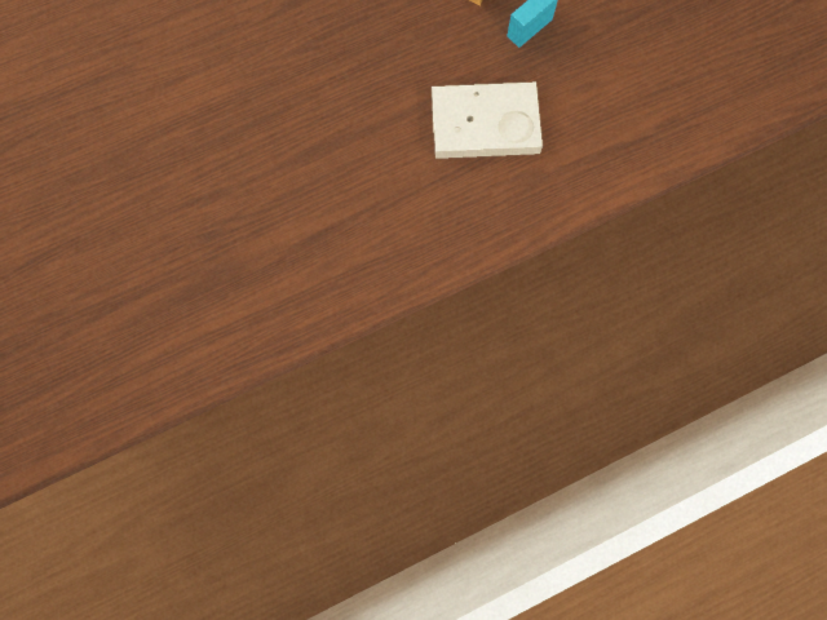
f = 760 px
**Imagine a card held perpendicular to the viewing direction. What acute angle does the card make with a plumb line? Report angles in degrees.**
76

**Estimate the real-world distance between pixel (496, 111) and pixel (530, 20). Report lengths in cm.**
12.9

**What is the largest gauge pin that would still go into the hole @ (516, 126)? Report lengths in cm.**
4.7

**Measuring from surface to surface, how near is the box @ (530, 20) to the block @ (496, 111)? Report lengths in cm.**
6.6

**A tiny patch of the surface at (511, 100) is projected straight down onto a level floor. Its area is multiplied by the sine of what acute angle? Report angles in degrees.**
90

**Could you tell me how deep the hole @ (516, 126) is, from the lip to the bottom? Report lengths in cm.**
0.7

